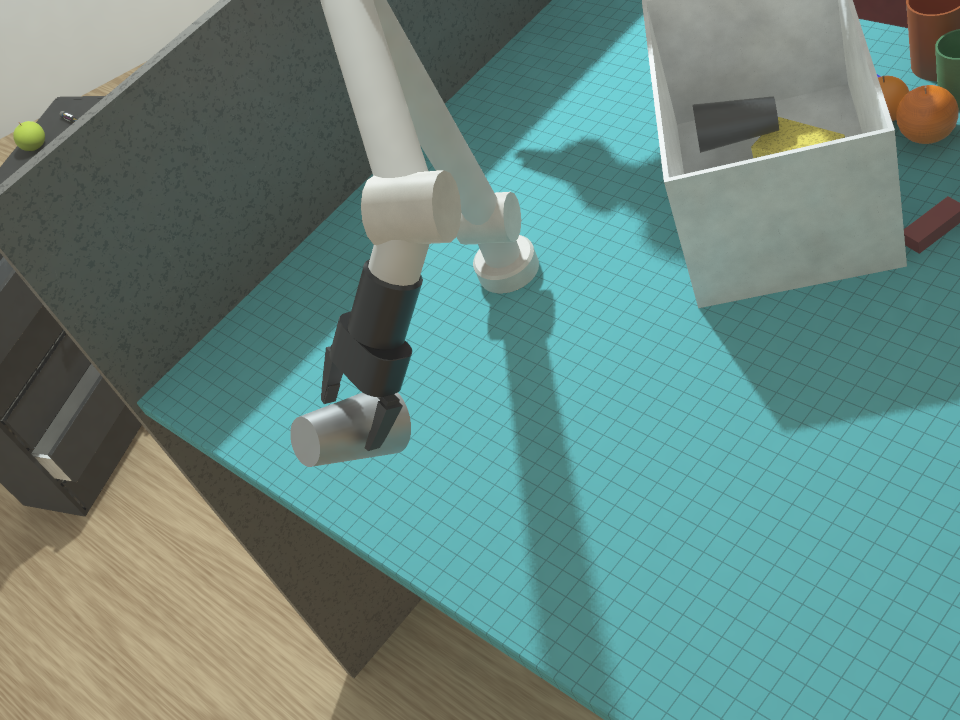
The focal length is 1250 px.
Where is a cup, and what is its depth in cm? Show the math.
Position in the image: (734, 121)
Edge pixels: (696, 128), (777, 116)
Span in pixels = √((777 - 696)² + (128 - 116)²) = 82 px
Physical span ≈ 10.9 cm
Depth = focal length · physical span / span in pixels = 1250 · 10.9 / 82 = 166.2 cm
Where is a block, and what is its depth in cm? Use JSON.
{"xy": [932, 225], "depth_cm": 155.3}
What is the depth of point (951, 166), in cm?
163.5
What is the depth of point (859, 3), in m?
2.305
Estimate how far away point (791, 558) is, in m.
1.339
